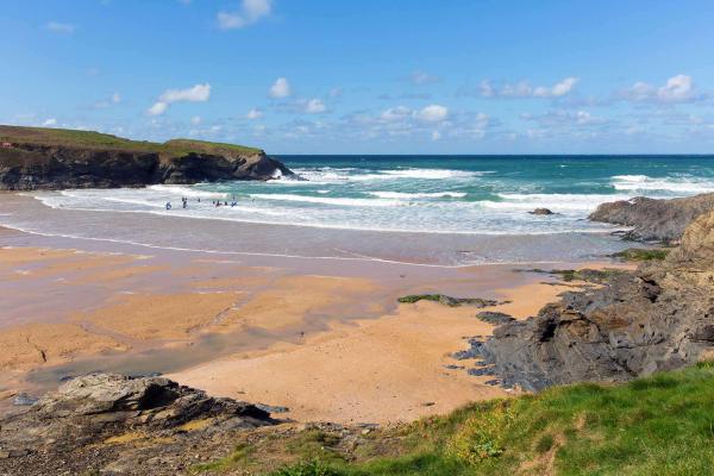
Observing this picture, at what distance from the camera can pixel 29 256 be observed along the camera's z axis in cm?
3020

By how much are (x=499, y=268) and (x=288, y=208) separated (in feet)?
93.5

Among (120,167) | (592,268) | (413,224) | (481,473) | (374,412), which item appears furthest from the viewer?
(120,167)

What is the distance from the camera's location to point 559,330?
14977 mm

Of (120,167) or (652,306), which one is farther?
(120,167)

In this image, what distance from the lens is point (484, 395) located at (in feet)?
45.1

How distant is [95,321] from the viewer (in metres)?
19.4

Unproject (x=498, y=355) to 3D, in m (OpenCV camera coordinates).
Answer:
(3.60, 2.99, 15.61)

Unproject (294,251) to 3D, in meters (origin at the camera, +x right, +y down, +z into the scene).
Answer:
(-3.25, 0.71, 31.80)

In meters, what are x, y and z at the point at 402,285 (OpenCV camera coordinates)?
(1.82, 1.87, 24.27)

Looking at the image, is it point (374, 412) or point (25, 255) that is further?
point (25, 255)

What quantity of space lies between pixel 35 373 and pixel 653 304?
15.1 metres

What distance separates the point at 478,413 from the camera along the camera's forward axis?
9.66m

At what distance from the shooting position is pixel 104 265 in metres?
28.0

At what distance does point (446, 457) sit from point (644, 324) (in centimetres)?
788

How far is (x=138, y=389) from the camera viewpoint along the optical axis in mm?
11570

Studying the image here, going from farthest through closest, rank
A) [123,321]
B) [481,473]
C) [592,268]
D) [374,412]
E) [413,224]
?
1. [413,224]
2. [592,268]
3. [123,321]
4. [374,412]
5. [481,473]

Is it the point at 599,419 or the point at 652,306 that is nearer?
the point at 599,419

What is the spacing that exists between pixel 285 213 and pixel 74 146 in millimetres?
43289

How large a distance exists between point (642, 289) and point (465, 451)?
9.21 meters

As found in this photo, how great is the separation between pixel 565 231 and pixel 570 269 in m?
12.0

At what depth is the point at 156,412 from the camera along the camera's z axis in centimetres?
1145

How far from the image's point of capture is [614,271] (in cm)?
2512
